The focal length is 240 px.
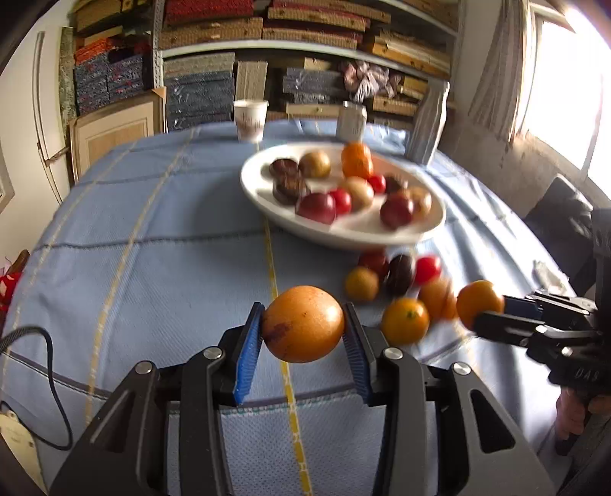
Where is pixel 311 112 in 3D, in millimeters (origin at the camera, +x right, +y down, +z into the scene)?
(57, -808, 1194)

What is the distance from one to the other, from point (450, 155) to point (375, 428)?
1.901 m

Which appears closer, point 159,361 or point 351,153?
point 159,361

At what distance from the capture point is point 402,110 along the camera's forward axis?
116.0 centimetres

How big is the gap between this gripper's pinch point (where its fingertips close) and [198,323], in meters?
0.089

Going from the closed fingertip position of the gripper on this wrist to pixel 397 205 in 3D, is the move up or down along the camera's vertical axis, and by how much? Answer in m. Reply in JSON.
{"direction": "up", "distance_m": 0.082}

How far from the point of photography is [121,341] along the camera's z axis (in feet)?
0.450

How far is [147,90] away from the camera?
82.3 centimetres

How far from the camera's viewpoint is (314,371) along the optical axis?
14.8 cm

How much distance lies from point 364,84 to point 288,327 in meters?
1.393

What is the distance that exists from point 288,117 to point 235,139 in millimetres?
903

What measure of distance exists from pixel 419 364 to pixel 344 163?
293mm

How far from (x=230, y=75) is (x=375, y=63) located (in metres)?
0.860

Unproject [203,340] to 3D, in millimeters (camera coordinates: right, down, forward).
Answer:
(-73, 66, 154)

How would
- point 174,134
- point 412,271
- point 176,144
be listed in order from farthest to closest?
point 174,134 > point 176,144 > point 412,271

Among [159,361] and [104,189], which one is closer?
[159,361]

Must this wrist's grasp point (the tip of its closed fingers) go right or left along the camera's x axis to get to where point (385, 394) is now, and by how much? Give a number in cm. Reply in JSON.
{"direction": "right", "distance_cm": 2.8}

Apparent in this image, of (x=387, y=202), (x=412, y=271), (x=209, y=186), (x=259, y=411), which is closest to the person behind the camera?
(x=259, y=411)

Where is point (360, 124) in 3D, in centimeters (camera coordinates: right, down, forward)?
(13.1, -28.5, 46.1)

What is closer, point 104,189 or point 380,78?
point 104,189

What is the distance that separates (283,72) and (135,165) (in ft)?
3.618

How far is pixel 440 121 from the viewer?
392 mm

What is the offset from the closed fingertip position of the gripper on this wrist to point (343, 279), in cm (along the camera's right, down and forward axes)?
(3.8, -0.9, 7.9)

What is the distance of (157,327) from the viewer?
0.154m

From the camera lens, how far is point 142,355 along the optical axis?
0.135m

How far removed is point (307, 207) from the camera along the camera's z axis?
0.209 metres

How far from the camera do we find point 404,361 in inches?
2.84
